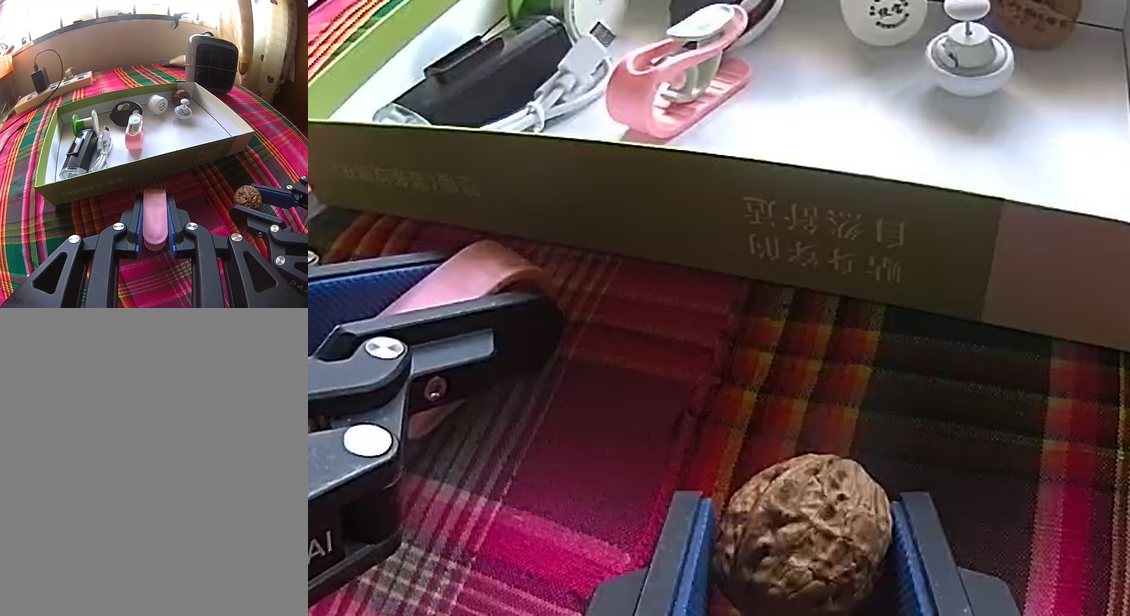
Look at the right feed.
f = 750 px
Q1. What gripper opening do I need for the brown walnut at [802, 546], in centimeters? A rough figure will do.
A1. roughly 3 cm

